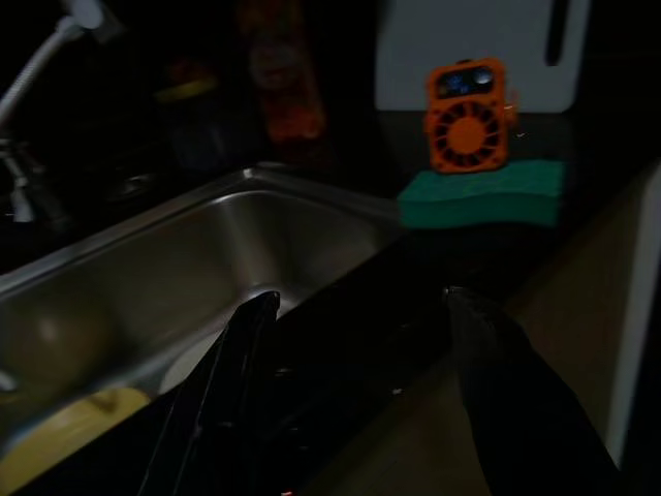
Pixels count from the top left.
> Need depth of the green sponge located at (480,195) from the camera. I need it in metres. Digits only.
0.302
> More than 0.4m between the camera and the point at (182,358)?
Yes
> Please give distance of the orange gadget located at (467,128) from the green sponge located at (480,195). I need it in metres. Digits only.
0.064
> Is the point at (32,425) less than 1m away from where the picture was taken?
Yes
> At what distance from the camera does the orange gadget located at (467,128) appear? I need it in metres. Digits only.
0.332
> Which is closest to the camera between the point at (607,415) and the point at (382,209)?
point at (382,209)
